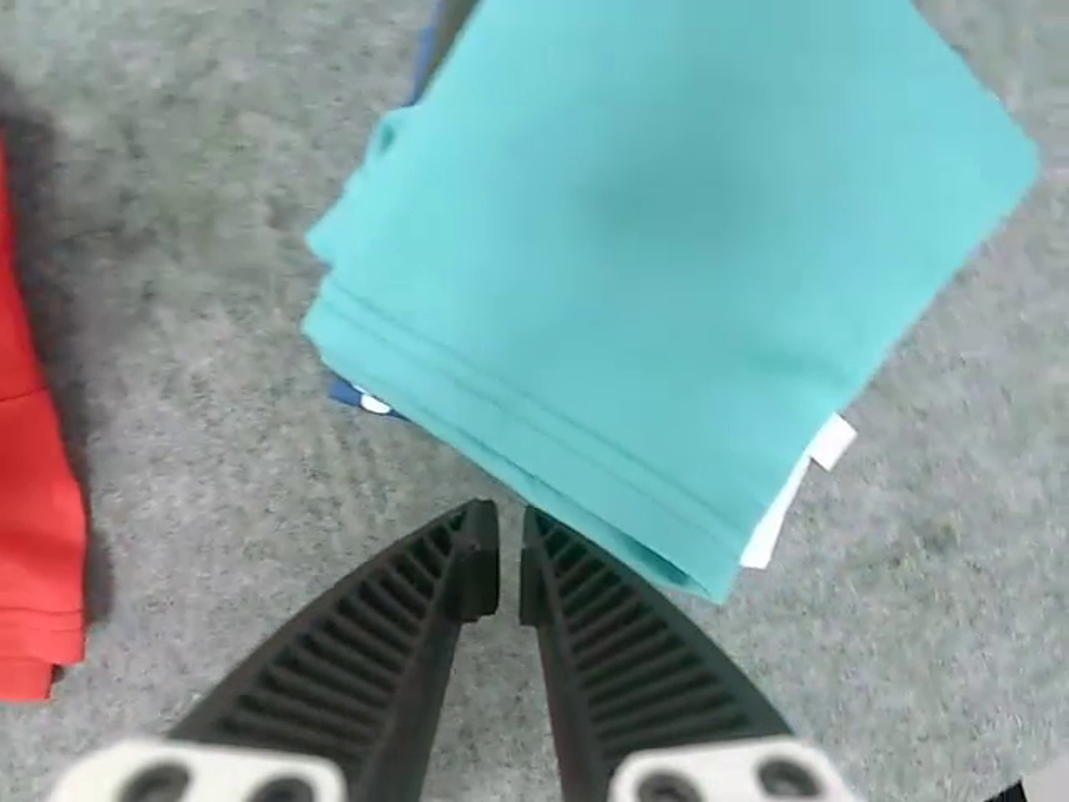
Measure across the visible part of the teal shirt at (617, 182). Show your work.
Physical size ~ 13.9 cm
Opposite edges: (448, 57), (873, 372)
Size in the image = sqrt((873 - 448)**2 + (372 - 57)**2) = 529 px
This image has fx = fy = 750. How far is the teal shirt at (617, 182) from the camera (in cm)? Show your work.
Distance = focal length * physical size / size in the image = 750 * 13.9 / 529 = 19.7 cm
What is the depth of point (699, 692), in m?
0.090
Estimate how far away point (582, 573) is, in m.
0.116
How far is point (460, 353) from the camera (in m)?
0.204
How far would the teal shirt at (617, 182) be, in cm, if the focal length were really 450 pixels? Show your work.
Distance = focal length * physical size / size in the image = 450 * 13.9 / 529 = 11.8 cm
